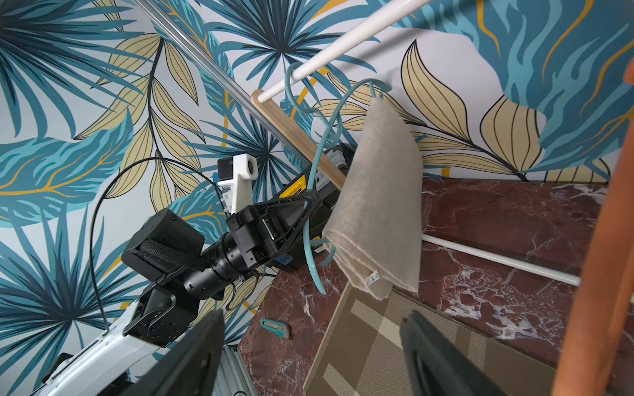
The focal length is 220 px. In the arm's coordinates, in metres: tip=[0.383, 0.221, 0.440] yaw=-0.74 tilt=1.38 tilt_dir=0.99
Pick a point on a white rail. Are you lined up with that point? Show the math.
White rail: pixel (342, 48)
Where the gripper would land if it went straight down: below the picture
Offset right in the picture ≈ 0.059 m
Offset up in the picture ≈ 0.202 m
Picture right, in the arm's axes = (cos(yaw), sin(yaw)) = (cos(-0.74), sin(-0.74)) = (0.738, -0.674)
Picture up, in the arm's axes = (-sin(yaw), cos(yaw)) = (0.674, 0.738)
Move = offset right * picture right + offset up * picture up = 0.059 * (0.738, -0.674) + 0.202 * (0.674, 0.738) = (0.180, 0.109) m
New position = tip + move = (0.383, 0.221) + (0.180, 0.109) = (0.563, 0.330) m
Distance to move = sqrt(0.180^2 + 0.109^2) = 0.210 m
Lined up (within 0.02 m)? 0.210 >= 0.02, so no
